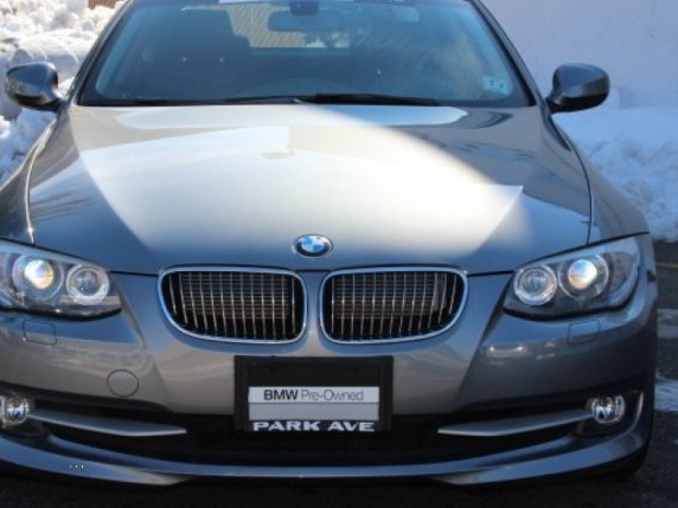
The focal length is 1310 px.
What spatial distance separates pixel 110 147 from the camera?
4068 mm

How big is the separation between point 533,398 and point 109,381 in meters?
1.09

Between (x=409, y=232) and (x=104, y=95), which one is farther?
(x=104, y=95)

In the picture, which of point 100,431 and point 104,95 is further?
point 104,95

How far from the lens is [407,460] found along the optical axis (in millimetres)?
3366

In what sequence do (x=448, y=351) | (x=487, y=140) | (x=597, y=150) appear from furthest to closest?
(x=597, y=150), (x=487, y=140), (x=448, y=351)

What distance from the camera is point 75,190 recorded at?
3.72m

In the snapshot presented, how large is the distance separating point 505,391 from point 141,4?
261cm

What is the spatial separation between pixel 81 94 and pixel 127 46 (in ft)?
1.06

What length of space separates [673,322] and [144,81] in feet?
9.18

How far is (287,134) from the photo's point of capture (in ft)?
13.5

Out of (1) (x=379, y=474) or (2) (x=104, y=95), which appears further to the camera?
(2) (x=104, y=95)

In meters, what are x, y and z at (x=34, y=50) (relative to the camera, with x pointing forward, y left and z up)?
(10.10, 2.36, 1.58)

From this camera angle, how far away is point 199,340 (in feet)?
10.8

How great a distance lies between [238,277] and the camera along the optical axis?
3.34m

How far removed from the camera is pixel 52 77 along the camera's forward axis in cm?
499

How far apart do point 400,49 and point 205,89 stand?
0.77 meters

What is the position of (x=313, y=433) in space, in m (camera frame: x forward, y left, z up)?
(3.34, 0.06, -0.46)

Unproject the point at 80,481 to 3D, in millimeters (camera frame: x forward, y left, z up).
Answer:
(3403, 672, -590)

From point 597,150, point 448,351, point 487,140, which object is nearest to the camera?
point 448,351

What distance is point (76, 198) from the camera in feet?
12.0

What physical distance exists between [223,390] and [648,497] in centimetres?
145

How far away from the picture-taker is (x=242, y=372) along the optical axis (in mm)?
3281
